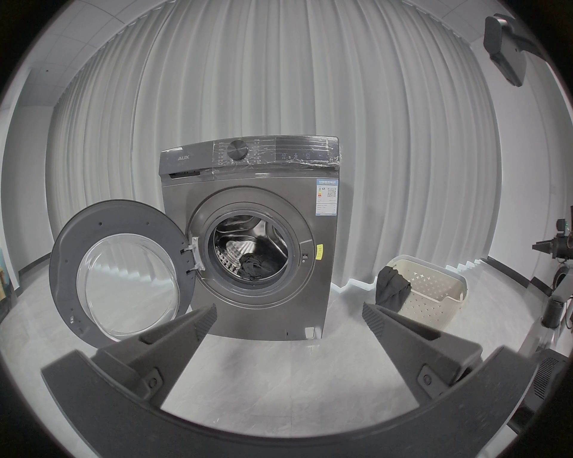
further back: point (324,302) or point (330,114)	point (330,114)
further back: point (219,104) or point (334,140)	point (219,104)
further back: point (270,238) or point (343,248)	point (343,248)
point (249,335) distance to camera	61.9 cm
